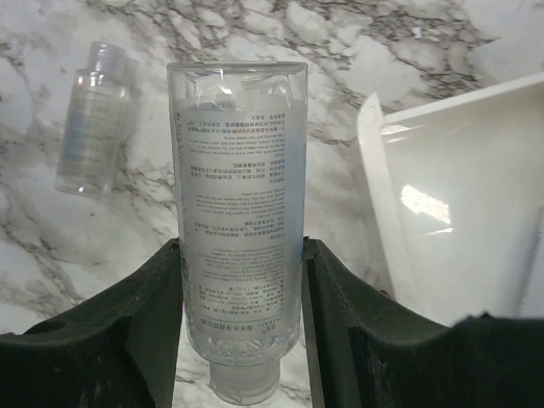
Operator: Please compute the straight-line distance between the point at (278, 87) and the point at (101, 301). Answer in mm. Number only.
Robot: 73
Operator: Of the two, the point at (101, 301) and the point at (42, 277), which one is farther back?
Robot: point at (42, 277)
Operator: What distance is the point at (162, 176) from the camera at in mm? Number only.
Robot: 333
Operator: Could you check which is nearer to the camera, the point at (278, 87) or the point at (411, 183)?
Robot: point at (278, 87)
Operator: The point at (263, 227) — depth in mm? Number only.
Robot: 126
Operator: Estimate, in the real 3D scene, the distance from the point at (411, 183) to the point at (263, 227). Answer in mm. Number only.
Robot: 213
